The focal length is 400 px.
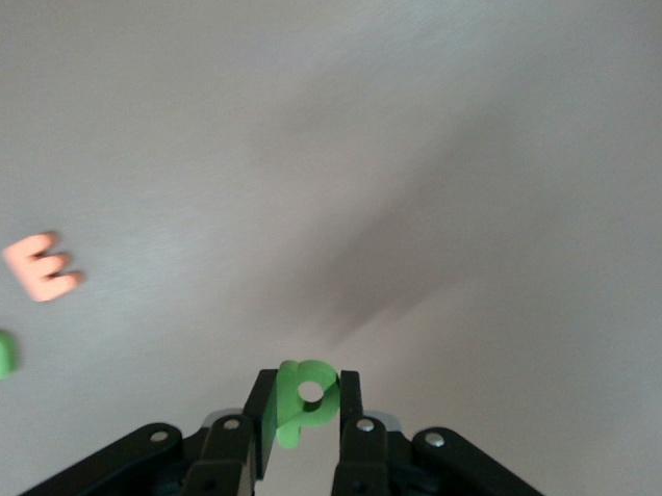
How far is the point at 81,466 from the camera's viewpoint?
9.8 cm

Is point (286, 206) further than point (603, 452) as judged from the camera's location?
No

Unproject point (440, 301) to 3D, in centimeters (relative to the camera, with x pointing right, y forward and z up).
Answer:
(6.2, 22.8, -3.0)

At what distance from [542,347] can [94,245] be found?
0.259 m

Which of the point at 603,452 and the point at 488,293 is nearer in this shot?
the point at 488,293

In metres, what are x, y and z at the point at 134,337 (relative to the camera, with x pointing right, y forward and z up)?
(-0.106, 0.218, -0.049)

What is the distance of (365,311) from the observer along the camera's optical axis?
22.6 cm

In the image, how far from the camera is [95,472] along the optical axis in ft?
0.312

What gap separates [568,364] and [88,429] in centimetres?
28.3

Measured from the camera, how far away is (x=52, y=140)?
19.9 cm

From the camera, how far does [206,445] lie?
10.7cm

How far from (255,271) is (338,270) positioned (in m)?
0.045

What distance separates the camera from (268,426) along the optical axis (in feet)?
0.448

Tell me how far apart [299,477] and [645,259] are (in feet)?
0.798

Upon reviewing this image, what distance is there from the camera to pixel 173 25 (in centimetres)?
19.5

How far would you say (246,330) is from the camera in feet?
0.728

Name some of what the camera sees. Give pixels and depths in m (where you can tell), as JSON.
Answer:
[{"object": "orange letter", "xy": [44, 267], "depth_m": 0.200}, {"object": "green letter", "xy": [304, 398]}]

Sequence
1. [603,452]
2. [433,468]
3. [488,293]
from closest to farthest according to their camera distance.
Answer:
[433,468], [488,293], [603,452]
